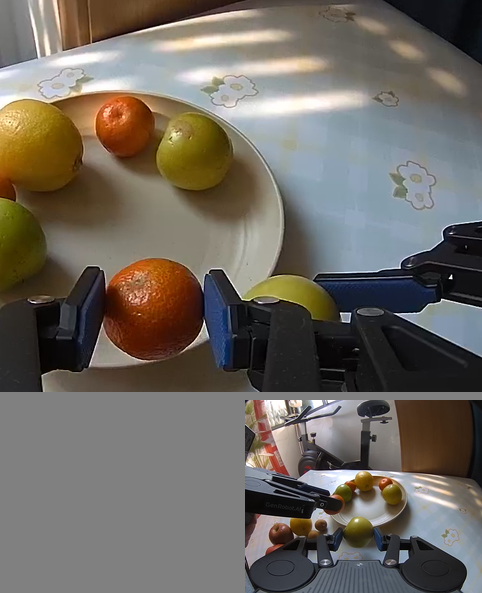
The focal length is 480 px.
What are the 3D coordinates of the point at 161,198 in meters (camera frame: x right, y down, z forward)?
(-0.049, 0.002, 0.294)

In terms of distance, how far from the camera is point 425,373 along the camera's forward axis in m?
0.072

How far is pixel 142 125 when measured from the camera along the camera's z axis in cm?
29.8

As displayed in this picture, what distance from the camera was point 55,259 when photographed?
0.255m

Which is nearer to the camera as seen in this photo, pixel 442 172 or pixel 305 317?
pixel 305 317

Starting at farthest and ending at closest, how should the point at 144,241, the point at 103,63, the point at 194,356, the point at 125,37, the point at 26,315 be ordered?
the point at 125,37
the point at 103,63
the point at 144,241
the point at 194,356
the point at 26,315

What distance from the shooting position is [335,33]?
0.469 meters

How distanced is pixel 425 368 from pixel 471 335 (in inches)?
8.46

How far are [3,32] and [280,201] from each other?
33.42 inches

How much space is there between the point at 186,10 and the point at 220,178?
10.93 inches

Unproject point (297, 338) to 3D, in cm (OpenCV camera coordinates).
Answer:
(1.2, 2.9, 9.4)

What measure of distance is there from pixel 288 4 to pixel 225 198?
30.3 cm

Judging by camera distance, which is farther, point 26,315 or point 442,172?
point 442,172

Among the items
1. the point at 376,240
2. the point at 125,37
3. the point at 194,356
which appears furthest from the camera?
the point at 125,37

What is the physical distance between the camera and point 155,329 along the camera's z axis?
0.149 metres

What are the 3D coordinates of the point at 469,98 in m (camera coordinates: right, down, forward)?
(0.229, -0.091, 0.429)

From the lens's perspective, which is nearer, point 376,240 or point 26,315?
point 26,315

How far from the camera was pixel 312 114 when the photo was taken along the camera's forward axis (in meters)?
0.376

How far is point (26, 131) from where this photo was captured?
247 mm

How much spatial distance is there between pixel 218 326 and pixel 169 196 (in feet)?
0.593

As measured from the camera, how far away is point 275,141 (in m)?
0.348

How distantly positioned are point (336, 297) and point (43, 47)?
0.583 meters

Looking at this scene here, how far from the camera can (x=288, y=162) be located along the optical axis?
337 mm
